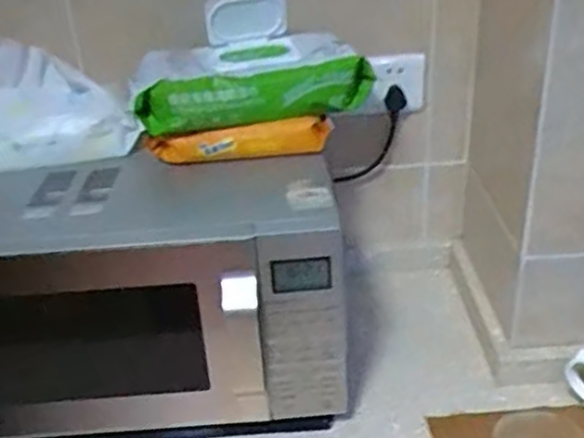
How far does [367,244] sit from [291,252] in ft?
1.453

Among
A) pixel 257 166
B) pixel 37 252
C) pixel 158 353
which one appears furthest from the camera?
pixel 257 166

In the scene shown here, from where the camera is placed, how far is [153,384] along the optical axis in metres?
0.785

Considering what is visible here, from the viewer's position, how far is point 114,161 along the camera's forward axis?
864mm

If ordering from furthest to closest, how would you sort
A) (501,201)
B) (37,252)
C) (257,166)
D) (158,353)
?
(501,201) → (257,166) → (158,353) → (37,252)

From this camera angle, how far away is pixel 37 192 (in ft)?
2.650

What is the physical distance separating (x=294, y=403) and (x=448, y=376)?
250 millimetres

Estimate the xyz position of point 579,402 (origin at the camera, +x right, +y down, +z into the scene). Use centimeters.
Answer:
(36.5, 23.3, 87.4)

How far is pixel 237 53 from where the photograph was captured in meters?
0.880

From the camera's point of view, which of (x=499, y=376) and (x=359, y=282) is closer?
(x=499, y=376)

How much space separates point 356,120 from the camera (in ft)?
3.291

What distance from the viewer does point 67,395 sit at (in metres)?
0.788

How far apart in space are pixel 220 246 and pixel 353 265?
47.5cm

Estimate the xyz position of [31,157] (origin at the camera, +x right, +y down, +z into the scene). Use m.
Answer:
(-0.320, -0.076, 0.832)

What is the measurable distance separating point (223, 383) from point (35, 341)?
21.6 cm

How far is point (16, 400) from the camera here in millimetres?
790

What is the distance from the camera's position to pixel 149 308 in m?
0.731

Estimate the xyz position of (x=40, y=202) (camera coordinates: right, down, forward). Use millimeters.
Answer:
(-290, -19, 781)

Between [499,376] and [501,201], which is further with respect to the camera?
[501,201]

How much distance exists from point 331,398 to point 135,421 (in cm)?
23.5

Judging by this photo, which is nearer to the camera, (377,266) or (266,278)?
(266,278)

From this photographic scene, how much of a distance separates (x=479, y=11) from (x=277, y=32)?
0.288 meters

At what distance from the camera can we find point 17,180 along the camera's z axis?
0.833m
